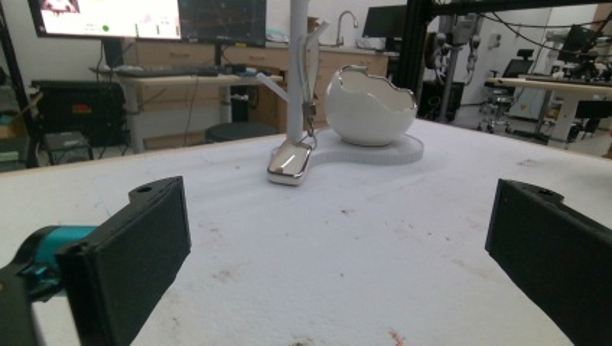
1. Could you estimate how far the point at (x=98, y=209) is from the camera? Round it.
27 centimetres
2. Tell me if the point at (x=292, y=332) is nearer to the camera than 7.3 centimetres.
no
3. Compared with the point at (x=429, y=196), is the point at (x=456, y=280) farther from the camera?
no
4. Can you tell how far the point at (x=55, y=42) is from the camera? Round it.
231 centimetres
